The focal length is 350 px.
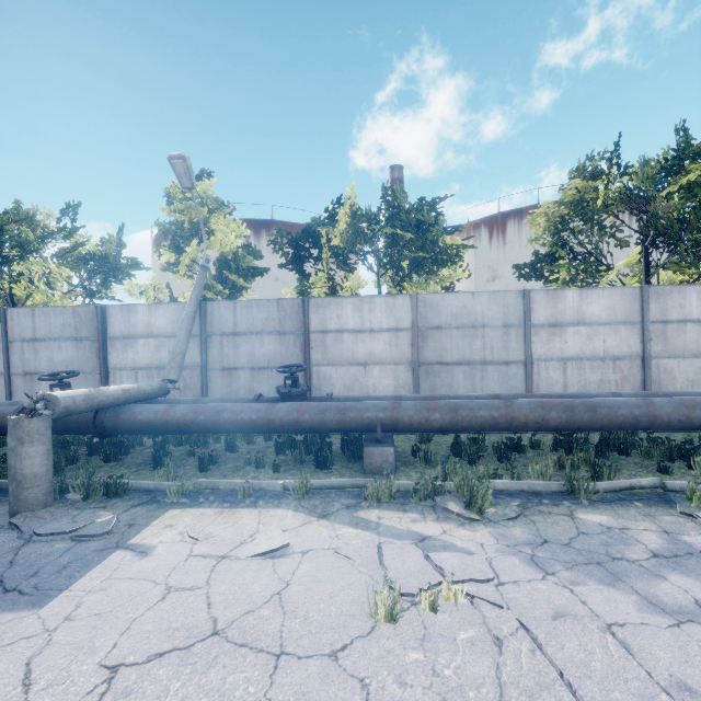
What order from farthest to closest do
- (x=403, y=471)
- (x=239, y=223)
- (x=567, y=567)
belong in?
(x=239, y=223)
(x=403, y=471)
(x=567, y=567)

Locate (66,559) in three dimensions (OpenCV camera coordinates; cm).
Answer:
(-321, 236, 396)

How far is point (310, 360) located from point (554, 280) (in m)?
11.5

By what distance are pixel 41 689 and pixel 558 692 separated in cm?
347

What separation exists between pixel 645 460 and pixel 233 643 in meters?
7.80

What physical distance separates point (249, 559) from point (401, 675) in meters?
2.05

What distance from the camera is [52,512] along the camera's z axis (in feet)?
16.6

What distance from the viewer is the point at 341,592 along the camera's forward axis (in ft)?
10.9

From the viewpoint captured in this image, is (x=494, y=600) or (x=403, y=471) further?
(x=403, y=471)

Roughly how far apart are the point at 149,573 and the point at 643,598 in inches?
187

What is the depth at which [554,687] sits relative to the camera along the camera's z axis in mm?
2295

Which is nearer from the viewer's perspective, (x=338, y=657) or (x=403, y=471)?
(x=338, y=657)

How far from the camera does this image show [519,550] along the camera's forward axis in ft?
12.8

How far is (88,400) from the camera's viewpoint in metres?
5.91

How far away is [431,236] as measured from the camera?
13.8 m

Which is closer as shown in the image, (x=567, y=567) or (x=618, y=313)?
(x=567, y=567)

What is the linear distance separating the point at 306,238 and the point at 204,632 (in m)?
11.5

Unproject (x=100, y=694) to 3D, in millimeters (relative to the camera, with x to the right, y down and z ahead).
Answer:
(-1683, 2317, 2357)

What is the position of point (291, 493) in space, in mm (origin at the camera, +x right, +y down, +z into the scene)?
(-903, 2203, 5402)

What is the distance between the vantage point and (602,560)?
3697 millimetres

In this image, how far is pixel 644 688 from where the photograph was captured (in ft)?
7.46

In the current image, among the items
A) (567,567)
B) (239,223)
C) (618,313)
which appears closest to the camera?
(567,567)

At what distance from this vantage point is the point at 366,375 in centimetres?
941
